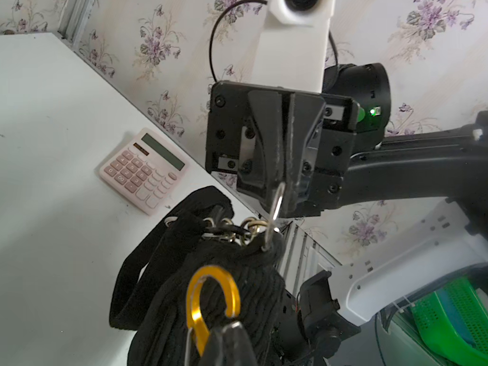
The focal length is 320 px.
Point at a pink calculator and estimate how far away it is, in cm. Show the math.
Pixel: (145, 170)
Edge pixels: (121, 149), (172, 190)
Apparent span = √((172 − 121)² + (190 − 149)²) = 65 px
True span ≈ 11.6 cm
Depth = focal length × true span ÷ apparent span = 320 × 11.6 ÷ 65 = 57.1 cm
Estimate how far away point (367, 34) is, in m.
0.635
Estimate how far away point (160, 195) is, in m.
0.575
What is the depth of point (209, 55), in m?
0.719
